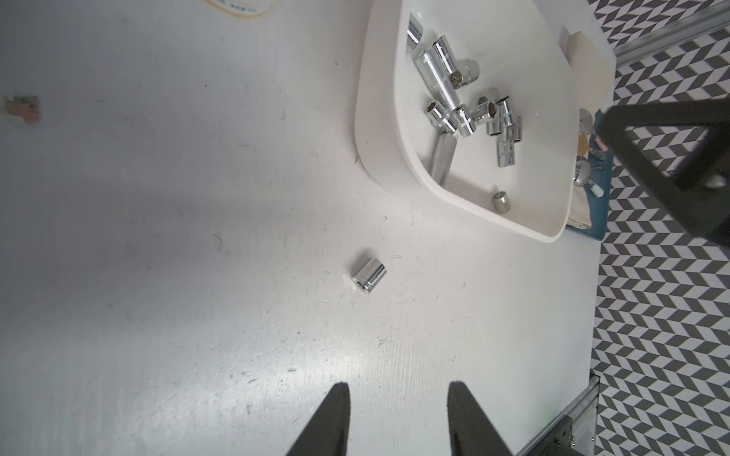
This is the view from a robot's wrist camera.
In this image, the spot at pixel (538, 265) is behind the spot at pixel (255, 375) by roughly 24.2 cm.
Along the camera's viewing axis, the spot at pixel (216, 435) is 14.6 cm out.
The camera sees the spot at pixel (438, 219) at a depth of 25.4 cm.
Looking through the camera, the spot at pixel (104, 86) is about 11.3 cm away.
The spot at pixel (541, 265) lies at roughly 40.6 cm from the camera.
